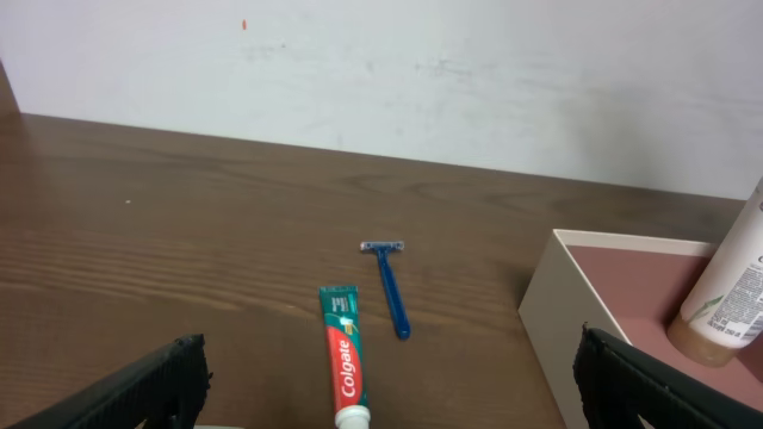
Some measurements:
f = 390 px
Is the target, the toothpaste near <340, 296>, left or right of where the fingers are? left
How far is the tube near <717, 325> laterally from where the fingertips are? right 264 mm
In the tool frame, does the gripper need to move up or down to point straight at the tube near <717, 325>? down
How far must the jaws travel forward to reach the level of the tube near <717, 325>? around 164 mm
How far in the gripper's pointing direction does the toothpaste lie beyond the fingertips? around 193 mm
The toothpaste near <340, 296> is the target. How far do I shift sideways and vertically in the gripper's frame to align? left 37 mm, then down 133 mm
